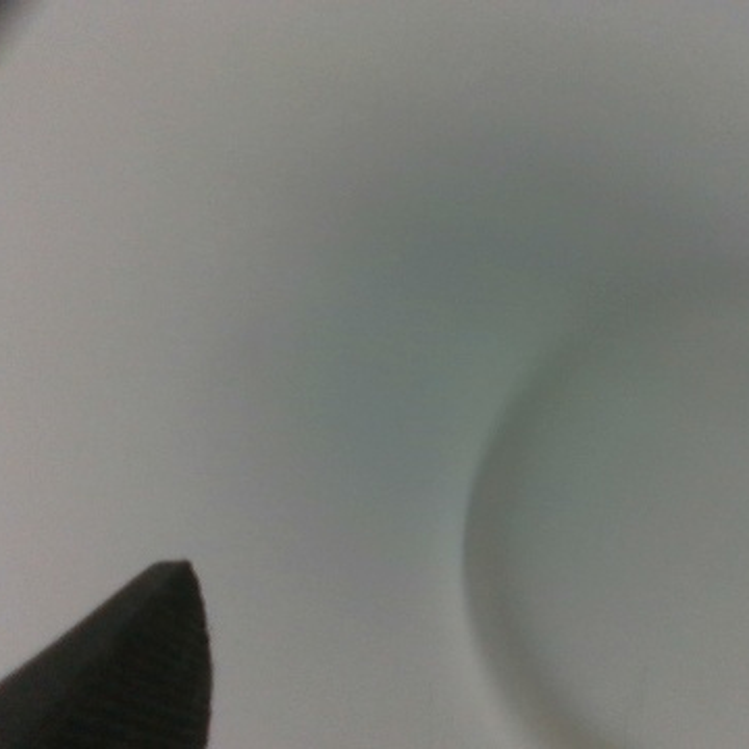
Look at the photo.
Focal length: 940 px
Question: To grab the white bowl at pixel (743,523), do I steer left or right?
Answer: right

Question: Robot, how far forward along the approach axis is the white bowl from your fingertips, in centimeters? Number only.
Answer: 18.7

